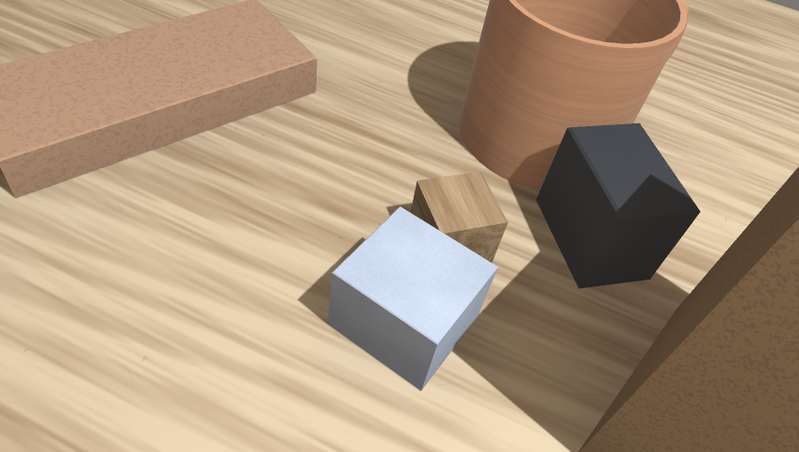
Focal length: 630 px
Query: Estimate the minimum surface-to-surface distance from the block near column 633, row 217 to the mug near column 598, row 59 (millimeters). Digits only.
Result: 5
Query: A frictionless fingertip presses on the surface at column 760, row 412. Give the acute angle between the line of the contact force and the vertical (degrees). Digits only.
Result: 90
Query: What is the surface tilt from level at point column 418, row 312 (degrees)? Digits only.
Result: 0
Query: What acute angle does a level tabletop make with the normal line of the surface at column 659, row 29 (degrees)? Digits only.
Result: 0
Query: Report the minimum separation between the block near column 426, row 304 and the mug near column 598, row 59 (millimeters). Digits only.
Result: 83
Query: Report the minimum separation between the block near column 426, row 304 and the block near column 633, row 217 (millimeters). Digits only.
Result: 52
